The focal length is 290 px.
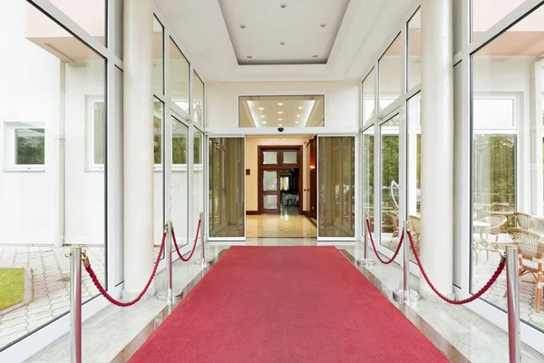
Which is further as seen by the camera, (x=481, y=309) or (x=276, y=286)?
(x=276, y=286)

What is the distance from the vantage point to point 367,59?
617cm

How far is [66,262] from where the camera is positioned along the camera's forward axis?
3.29m

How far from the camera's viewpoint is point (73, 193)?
10.3ft

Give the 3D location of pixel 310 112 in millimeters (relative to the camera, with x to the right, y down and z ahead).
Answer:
(988, -1755, 7559)

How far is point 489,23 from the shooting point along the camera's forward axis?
2988mm

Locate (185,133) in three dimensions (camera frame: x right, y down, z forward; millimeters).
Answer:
(-1729, -950, 5887)

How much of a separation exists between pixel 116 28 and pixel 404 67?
4.22 m

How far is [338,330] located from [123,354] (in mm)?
1756

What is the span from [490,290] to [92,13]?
510 cm

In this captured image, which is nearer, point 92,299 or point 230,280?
point 92,299

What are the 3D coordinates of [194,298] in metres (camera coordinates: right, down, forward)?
(-0.89, 1.33, 3.37)

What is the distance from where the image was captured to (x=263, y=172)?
45.0 feet

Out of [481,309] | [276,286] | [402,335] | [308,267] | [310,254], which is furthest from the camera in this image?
[310,254]

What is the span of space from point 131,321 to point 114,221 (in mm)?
1130

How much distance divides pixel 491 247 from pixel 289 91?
218 inches

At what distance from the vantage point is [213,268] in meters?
4.65

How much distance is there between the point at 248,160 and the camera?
13445mm

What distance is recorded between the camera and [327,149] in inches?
288

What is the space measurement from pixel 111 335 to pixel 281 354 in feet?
4.98

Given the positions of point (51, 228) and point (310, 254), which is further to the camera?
point (310, 254)

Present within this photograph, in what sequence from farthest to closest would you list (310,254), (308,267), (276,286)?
1. (310,254)
2. (308,267)
3. (276,286)

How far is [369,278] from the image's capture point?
4.12 metres
